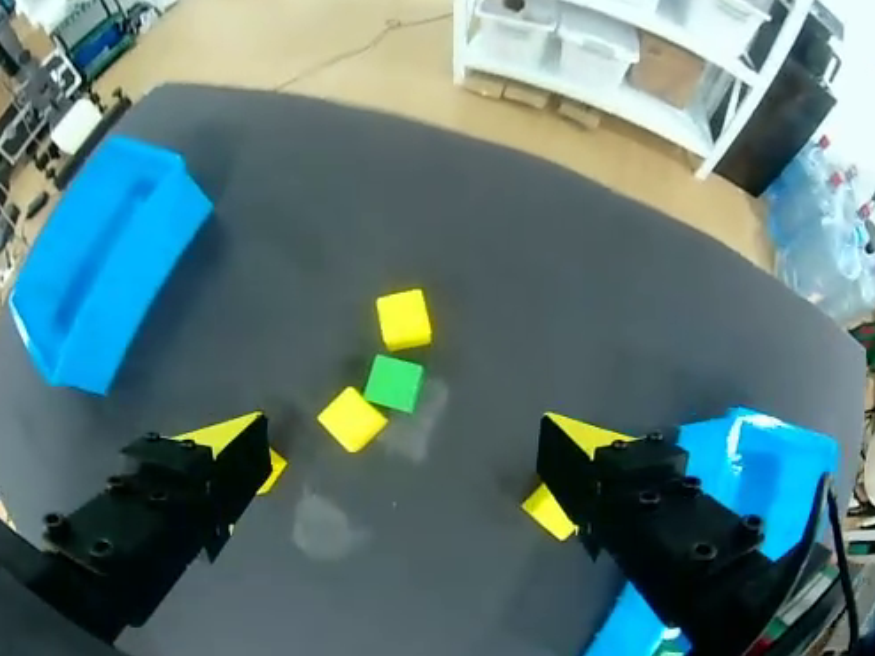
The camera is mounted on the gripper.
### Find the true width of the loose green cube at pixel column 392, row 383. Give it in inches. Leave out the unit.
1.3

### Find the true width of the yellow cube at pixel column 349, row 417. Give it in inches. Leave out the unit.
1.3

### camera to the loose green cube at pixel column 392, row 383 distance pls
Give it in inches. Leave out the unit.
8.7

